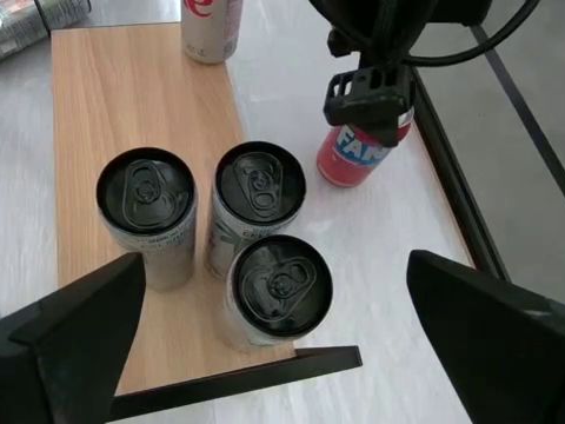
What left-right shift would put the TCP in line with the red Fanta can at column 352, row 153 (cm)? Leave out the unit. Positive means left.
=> -10.2
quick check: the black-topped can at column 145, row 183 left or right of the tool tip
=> left
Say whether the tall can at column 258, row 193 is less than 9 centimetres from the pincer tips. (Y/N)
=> N
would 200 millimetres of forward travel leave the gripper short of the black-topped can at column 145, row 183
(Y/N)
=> N
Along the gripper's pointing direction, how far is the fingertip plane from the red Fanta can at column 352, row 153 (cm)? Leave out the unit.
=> 28.8
